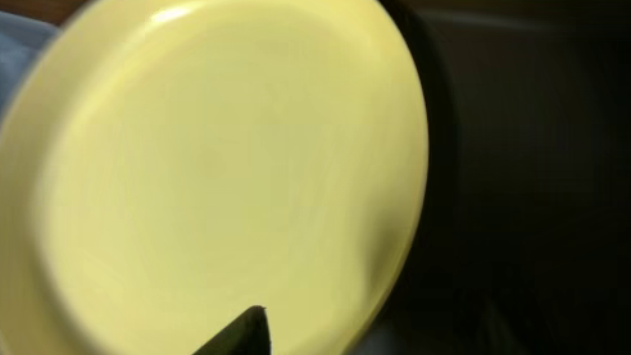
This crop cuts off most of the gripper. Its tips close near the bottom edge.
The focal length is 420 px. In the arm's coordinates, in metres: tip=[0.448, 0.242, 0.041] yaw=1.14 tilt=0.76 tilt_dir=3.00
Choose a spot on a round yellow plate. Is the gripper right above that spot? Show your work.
Round yellow plate: at (200, 190)
Where the gripper would land: (401, 334)
Offset right in the picture ≈ -0.080 m
Offset up in the picture ≈ 0.052 m
Picture right, in the arm's axes = (cos(yaw), sin(yaw)) = (cos(1.14), sin(1.14)) = (0.418, 0.909)
Picture up, in the arm's axes = (-sin(yaw), cos(yaw)) = (-0.909, 0.418)
Move = offset right · picture right + offset up · picture up = -0.080 · (0.418, 0.909) + 0.052 · (-0.909, 0.418) = (-0.081, -0.051) m
Goal = tip + move = (0.448, 0.242) + (-0.081, -0.051) = (0.367, 0.191) m
Length of the move = √((-0.081)² + (-0.051)²) = 0.096 m
Lined up (within 0.02 m)? 0.096 ≥ 0.02, so no
